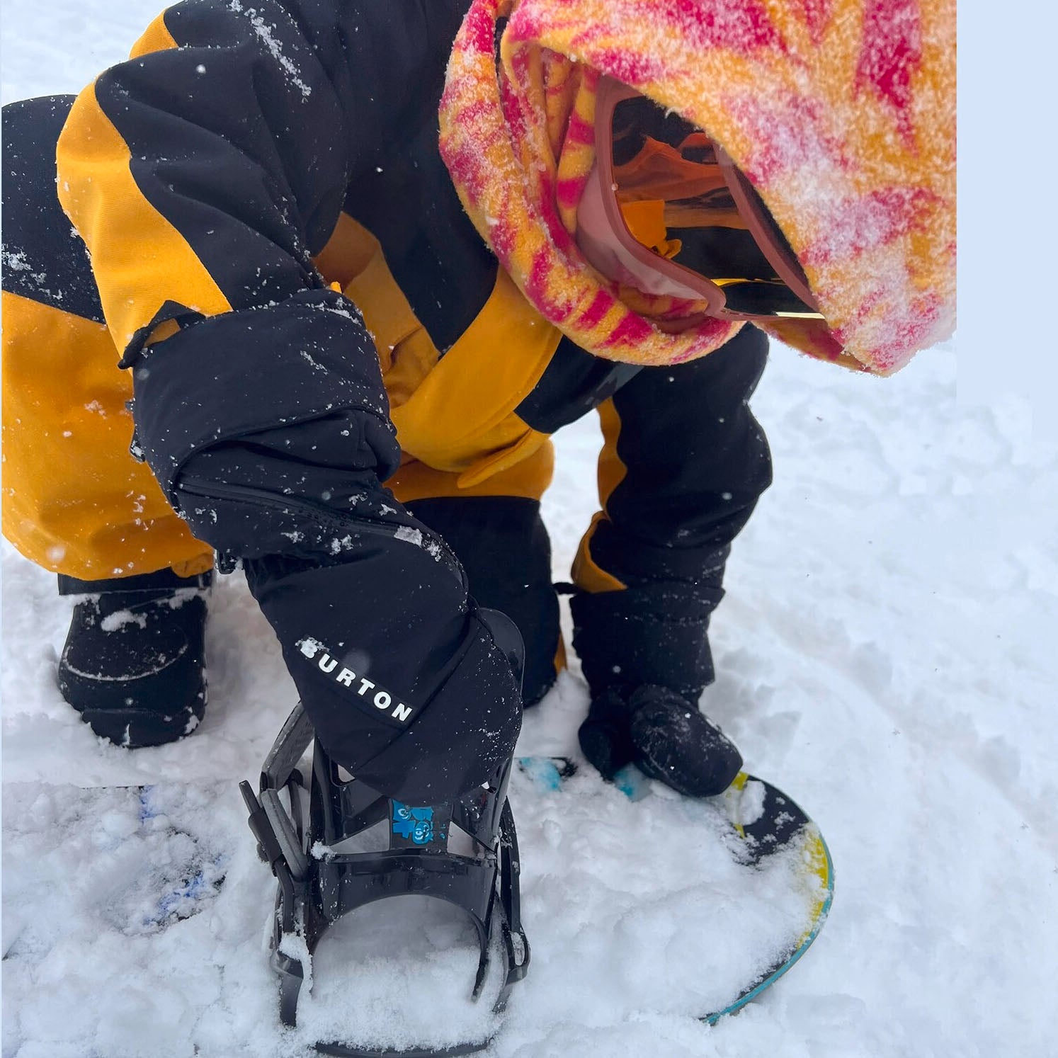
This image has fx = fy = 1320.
<question>Identify the one closer to the camera: the black ski glove @ [659, 741] or the goggle lens.</question>
<answer>the goggle lens</answer>
<question>The snowboard boot @ [137, 656] is how far from the camera? (in meters)</question>
<answer>about 0.779 m</answer>
<question>What depth does the camera see the snowboard @ [748, 845] at? (in meters)</question>
<answer>about 0.783 m</answer>
<question>What's the distance to pixel [597, 743] from the camera position? (in meters)</question>
<answer>about 0.822 m</answer>
<question>Compute the depth of pixel [741, 607] in camera coordinates. (in meters)</question>
<answer>about 1.008 m</answer>
<question>How much distance separates the camera from pixel [180, 701]? (in meters)</question>
<answer>about 0.783 m</answer>
<question>From the camera's point of view, is pixel [849, 809] more than 1.7 m away? True or false?</question>
<answer>false</answer>
<question>Next, the distance between the black ski glove @ [659, 741] and the goggle lens @ [700, 212]. (in meters)</question>
<answer>about 0.317 m</answer>
